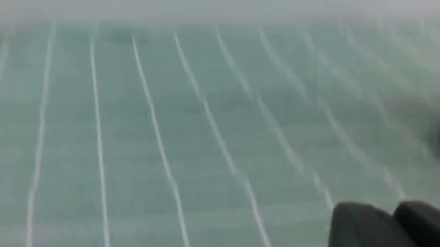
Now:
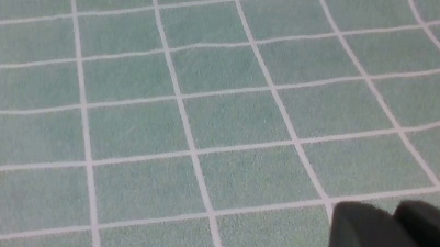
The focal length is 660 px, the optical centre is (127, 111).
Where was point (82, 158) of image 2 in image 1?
out of view
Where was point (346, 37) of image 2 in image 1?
out of view
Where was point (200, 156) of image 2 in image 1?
out of view
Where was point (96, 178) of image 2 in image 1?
out of view
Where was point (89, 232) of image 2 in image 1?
out of view
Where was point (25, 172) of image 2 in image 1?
out of view
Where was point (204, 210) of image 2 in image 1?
out of view
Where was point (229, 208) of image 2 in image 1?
out of view
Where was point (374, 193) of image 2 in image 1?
out of view
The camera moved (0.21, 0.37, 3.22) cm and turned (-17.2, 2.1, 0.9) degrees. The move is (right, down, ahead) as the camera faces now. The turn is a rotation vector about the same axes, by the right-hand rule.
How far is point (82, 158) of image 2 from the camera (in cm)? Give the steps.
Match in image 1: out of view, so can't triangulate
Depth ≈ 30.4 cm
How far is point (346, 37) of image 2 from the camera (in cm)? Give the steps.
Match in image 1: out of view, so can't triangulate
Depth ≈ 36.4 cm
